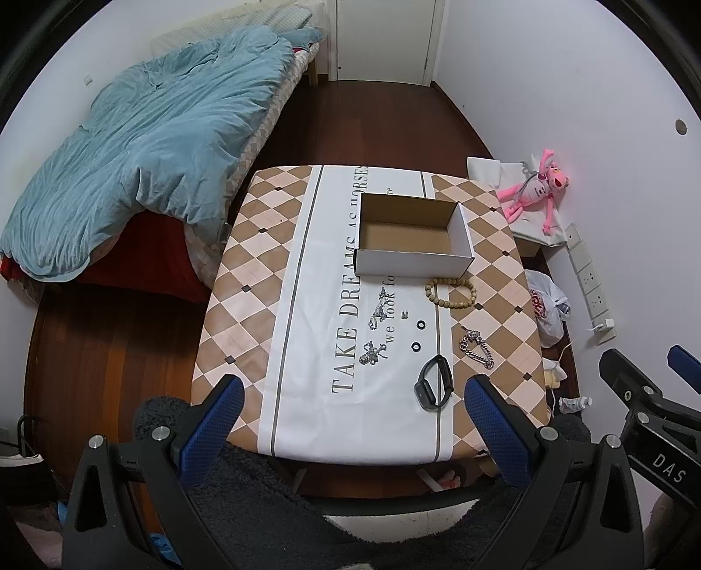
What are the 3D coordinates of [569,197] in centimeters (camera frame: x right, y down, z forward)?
(80.1, -37.2, 69.8)

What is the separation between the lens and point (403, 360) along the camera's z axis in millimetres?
371

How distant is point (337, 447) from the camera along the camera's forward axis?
0.317m

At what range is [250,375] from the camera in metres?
0.355

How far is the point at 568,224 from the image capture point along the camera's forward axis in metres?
0.735

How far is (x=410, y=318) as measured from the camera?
0.401m

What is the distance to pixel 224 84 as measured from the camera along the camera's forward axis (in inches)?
23.42

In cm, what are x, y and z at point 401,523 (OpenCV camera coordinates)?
(7.1, 32.0, 27.8)

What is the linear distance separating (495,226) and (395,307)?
0.297 meters

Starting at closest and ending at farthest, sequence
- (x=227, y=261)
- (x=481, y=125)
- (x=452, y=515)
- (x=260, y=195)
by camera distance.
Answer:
(x=452, y=515)
(x=227, y=261)
(x=260, y=195)
(x=481, y=125)

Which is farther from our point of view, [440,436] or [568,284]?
[568,284]

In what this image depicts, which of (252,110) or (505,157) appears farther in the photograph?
(505,157)

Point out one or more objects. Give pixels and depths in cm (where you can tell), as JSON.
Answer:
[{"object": "bead bracelet", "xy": [450, 293]}, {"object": "bed", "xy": [145, 145], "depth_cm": 36.5}, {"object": "empty cardboard box", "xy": [414, 237], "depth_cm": 46.6}, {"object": "table", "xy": [263, 272], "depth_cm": 43.0}]

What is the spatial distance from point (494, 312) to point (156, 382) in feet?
3.369

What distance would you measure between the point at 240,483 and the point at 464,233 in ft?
1.579

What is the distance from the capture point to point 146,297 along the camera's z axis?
869 mm

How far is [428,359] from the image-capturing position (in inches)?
14.69

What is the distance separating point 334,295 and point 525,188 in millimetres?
899
